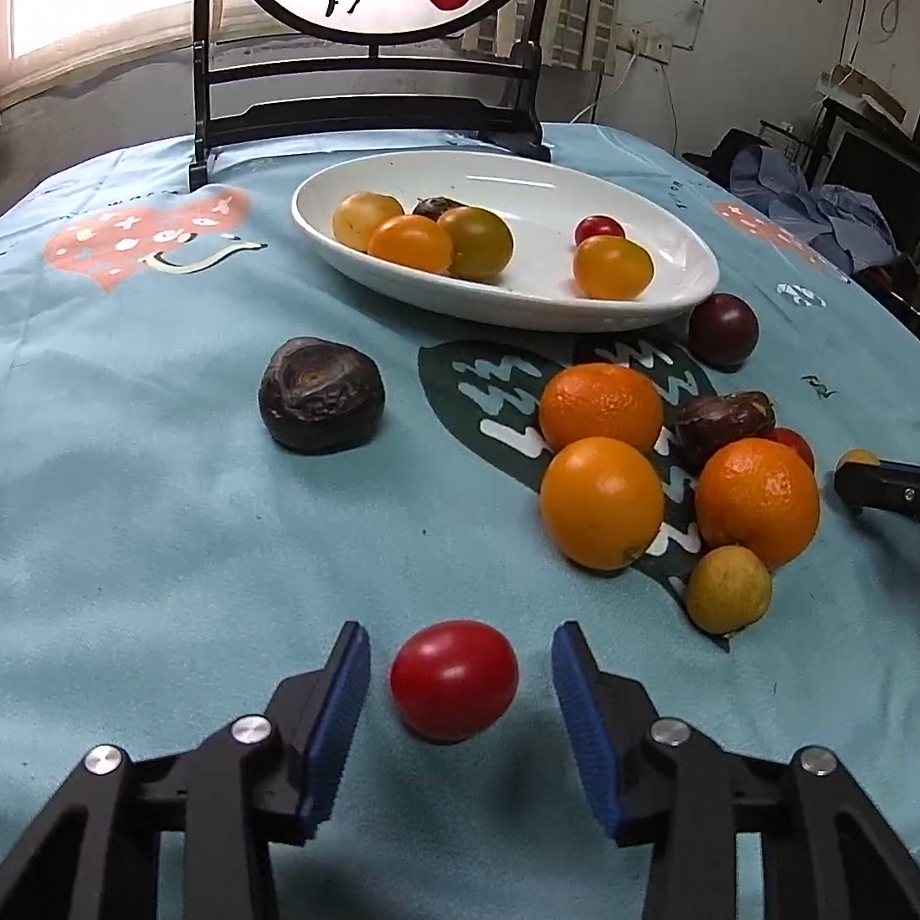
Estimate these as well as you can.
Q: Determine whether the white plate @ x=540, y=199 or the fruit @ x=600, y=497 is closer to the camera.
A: fruit
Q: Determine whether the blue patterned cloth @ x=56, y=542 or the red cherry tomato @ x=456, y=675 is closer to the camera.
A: red cherry tomato
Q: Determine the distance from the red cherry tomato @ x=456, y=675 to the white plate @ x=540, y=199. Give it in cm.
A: 36.3
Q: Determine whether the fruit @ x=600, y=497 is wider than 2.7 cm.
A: yes
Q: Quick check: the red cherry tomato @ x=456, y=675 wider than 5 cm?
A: no
